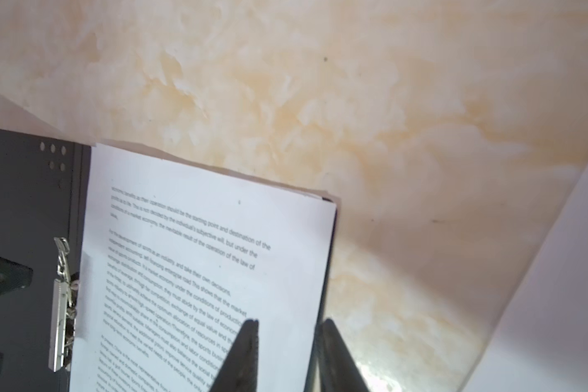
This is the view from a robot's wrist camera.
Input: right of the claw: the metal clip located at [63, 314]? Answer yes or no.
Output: No.
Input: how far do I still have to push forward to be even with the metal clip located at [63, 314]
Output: Roughly 9.1 cm ahead of the tips.
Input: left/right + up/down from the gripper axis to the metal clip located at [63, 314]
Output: It's 17.6 cm to the left and 10.4 cm down in the gripper's frame.
